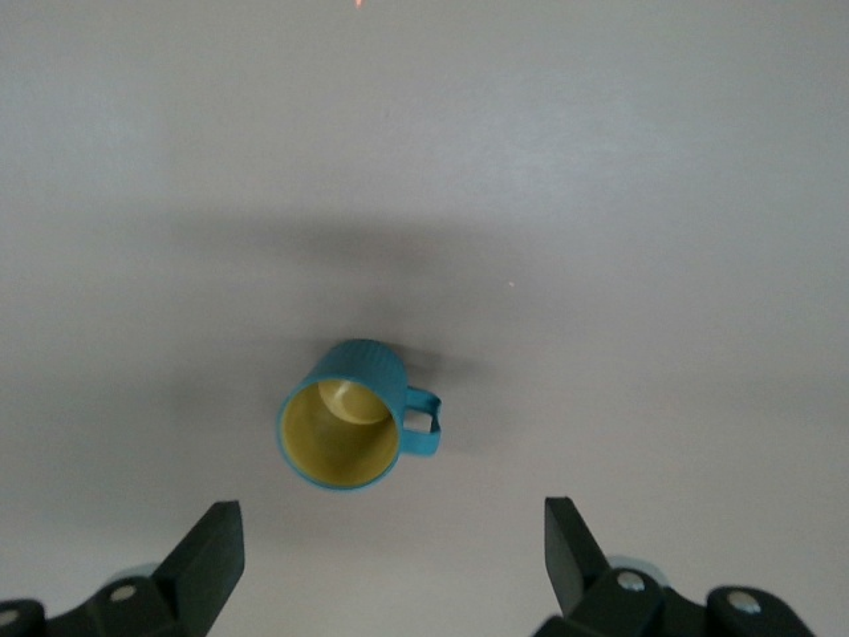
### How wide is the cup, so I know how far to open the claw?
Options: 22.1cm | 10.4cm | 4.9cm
10.4cm

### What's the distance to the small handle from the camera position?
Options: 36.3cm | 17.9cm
36.3cm

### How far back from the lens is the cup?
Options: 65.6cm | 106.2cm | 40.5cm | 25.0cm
40.5cm

